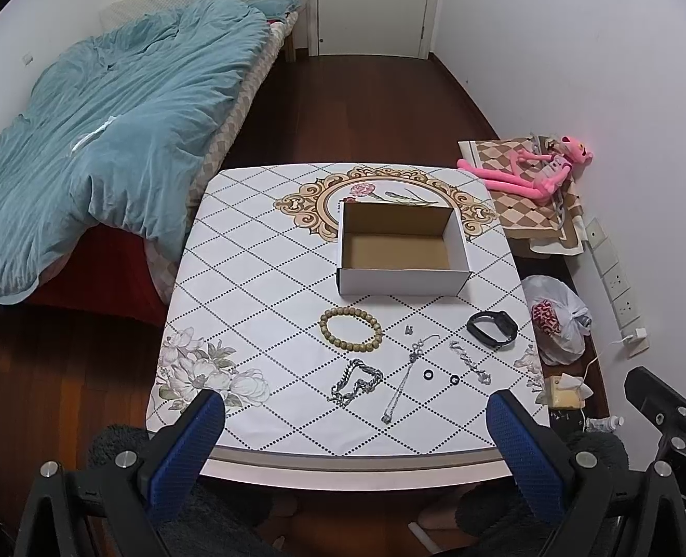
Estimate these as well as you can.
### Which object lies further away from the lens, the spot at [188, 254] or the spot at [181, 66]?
the spot at [181, 66]

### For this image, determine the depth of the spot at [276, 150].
1.361 m

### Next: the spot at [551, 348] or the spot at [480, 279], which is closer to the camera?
the spot at [480, 279]

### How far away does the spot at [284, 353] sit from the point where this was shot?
0.417 m

